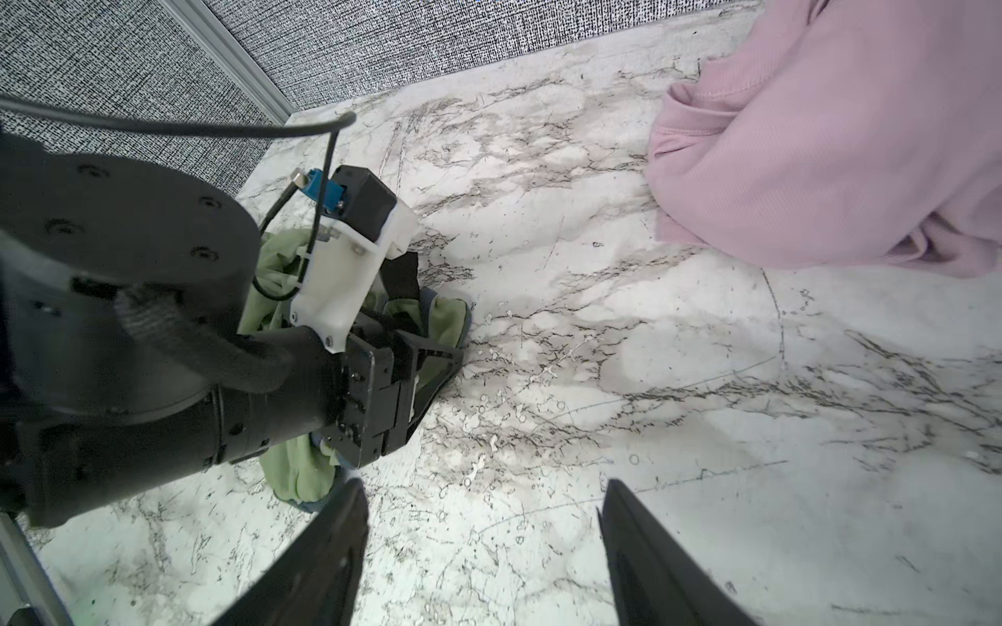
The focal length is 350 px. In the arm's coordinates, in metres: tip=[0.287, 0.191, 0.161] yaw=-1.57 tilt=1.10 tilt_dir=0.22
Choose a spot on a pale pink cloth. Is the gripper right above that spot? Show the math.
Pale pink cloth: pixel (841, 163)
Where the gripper would land: (581, 525)
Error right in the picture ≈ 0.163 m
Error up in the picture ≈ 0.138 m
Picture right, in the arm's axes = (cos(yaw), sin(yaw)) = (cos(-1.57), sin(-1.57)) = (0.001, -1.000)
Picture up, in the arm's axes = (-sin(yaw), cos(yaw)) = (1.000, 0.001)
Move = error right × picture right + error up × picture up = 0.163 × (0.001, -1.000) + 0.138 × (1.000, 0.001) = (0.138, -0.163) m
New position = tip + move = (0.287, 0.191) + (0.138, -0.163) = (0.425, 0.028) m
Length of the move = √(0.138² + (-0.163)²) = 0.214 m
Lined up (within 0.02 m)? 0.214 ≥ 0.02, so no
